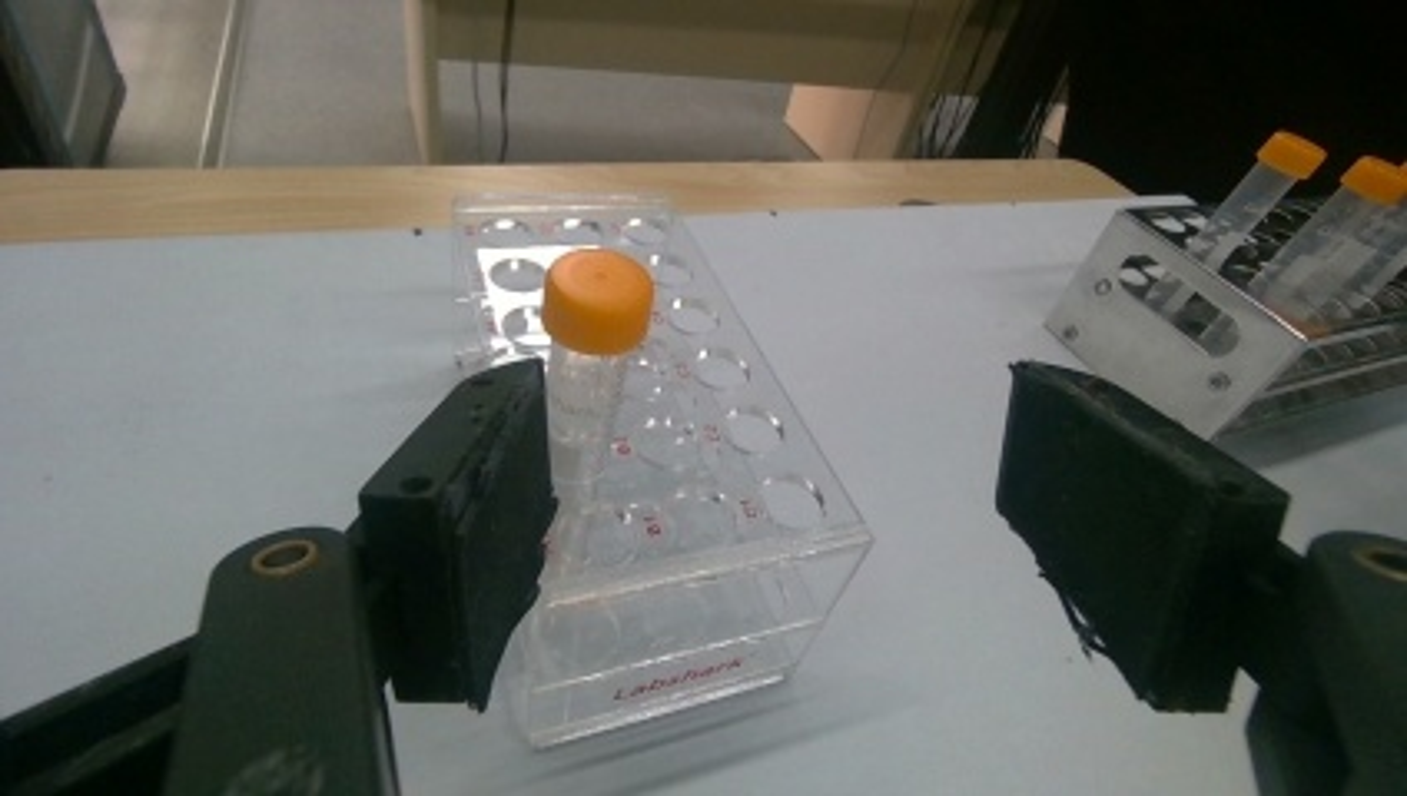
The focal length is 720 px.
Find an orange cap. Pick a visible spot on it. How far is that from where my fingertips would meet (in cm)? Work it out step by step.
Where the fingertips would meet: at (766, 410), depth ≈ 11.2 cm
Orange cap: at (598, 296), depth ≈ 13.3 cm
Forward = object depth − fingertip depth = 13.3 − 11.2 = 2.1 cm
Right of the fingertips ≈ -2.9 cm
Down from the fingertips ≈ -2.1 cm
Straight-line distance = √(forward² + right² + down²) = √(2.1² + (-2.9)² + (-2.1)²) = 4.2 cm
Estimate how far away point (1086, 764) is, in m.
0.215
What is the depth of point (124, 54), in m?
1.824
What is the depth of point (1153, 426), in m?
0.080
